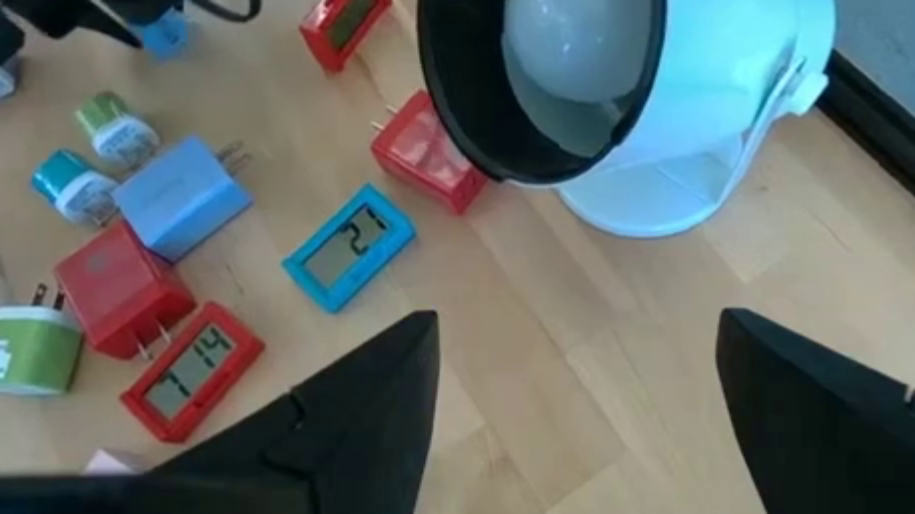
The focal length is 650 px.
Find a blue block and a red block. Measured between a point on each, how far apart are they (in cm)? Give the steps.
Blue block: at (178, 201), depth ≈ 34.5 cm
Red block: at (130, 299), depth ≈ 32.4 cm
Gap across the image ≈ 5.2 cm
Depth gap = 34.5 - 32.4 = 2.1 cm
Distance = sqrt(gap across the image^2 + depth gap^2) = sqrt(5.2^2 + 2.1^2) = 5.6 cm
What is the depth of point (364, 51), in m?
0.407
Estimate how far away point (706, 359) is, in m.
0.308
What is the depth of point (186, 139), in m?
0.359
